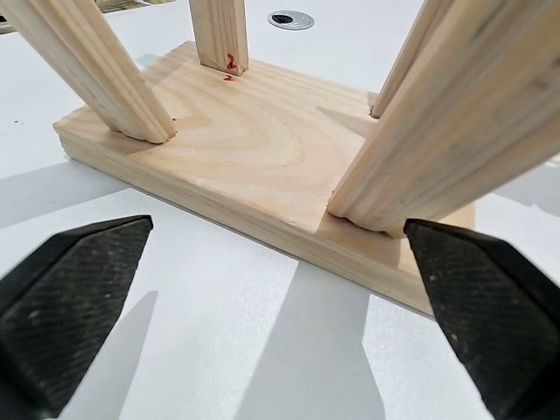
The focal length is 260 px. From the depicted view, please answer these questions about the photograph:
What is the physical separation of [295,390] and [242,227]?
83 mm

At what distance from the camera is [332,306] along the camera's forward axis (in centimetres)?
13.2

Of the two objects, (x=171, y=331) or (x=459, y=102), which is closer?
(x=459, y=102)

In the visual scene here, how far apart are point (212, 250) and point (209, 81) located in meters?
0.139

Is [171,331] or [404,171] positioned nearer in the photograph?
[404,171]

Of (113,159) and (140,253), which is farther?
(113,159)

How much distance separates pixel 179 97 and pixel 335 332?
17.3 cm

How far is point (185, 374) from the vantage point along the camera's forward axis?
111 mm

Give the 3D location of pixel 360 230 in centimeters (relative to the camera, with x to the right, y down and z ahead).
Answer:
(4.1, 0.7, 13.4)

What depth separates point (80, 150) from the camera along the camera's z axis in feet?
0.551

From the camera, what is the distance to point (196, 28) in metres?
0.205

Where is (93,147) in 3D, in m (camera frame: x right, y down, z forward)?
(-0.111, -0.042, 0.160)

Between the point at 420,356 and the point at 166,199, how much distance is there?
159mm

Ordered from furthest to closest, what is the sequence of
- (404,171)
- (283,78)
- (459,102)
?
(283,78) → (404,171) → (459,102)

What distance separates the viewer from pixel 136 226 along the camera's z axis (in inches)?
3.48

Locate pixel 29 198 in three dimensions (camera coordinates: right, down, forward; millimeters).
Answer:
(-149, -11, 158)

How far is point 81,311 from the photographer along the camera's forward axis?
0.209ft

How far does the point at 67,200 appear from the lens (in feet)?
0.520

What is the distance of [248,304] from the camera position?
5.09 inches

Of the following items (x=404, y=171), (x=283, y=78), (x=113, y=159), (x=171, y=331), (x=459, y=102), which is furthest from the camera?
(x=283, y=78)

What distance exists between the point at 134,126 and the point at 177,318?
0.353 ft

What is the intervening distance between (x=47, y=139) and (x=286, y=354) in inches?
8.53

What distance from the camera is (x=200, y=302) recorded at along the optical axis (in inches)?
5.06
